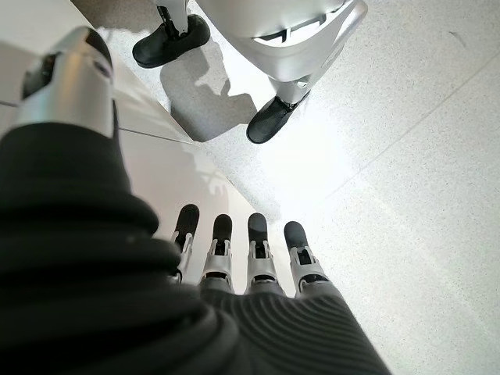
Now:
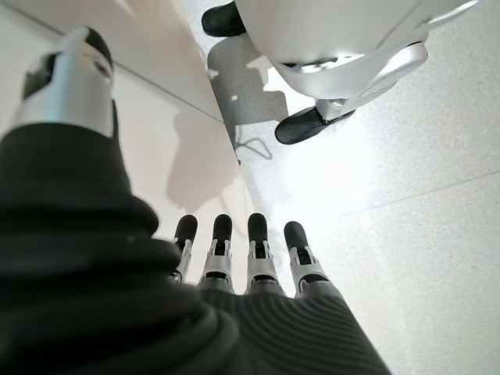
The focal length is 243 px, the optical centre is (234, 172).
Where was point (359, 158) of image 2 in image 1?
[332, 129]
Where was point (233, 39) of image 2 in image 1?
[173, 64]
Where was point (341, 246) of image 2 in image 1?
[350, 216]
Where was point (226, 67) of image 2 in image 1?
[177, 92]
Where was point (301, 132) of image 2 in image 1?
[271, 126]
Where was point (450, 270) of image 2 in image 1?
[452, 197]
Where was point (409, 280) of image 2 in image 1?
[422, 222]
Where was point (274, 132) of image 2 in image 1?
[246, 135]
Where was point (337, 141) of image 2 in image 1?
[307, 122]
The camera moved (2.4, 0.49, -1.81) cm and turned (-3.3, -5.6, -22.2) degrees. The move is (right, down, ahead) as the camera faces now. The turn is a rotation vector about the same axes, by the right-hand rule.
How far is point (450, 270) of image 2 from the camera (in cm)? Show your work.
Match in image 1: (452, 197)
Lens distortion: too large to triangulate
Depth ~ 53.9 cm
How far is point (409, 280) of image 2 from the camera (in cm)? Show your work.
Match in image 1: (422, 222)
Lens distortion: too large to triangulate
Depth ~ 55.4 cm
